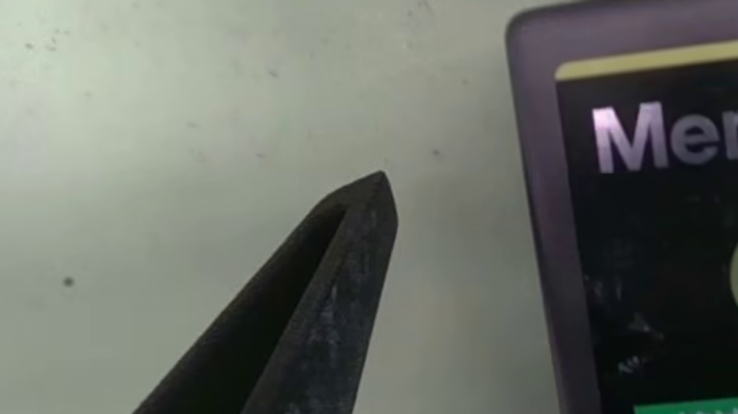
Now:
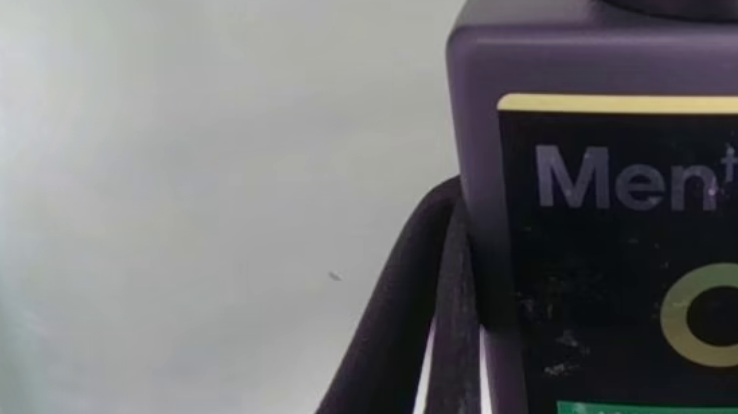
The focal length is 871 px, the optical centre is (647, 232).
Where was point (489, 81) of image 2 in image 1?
moved
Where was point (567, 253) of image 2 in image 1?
moved
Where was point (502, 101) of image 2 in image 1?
moved
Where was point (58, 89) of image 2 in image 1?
out of view
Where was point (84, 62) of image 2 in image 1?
out of view
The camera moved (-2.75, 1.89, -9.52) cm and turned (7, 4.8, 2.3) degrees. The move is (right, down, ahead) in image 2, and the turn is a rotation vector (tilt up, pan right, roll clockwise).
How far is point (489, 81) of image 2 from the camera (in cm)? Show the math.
In image 1: it moved, so can't triangulate
Estimated depth ≈ 10.5 cm
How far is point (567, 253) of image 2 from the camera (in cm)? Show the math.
In image 1: it moved, so can't triangulate
Estimated depth ≈ 11.5 cm
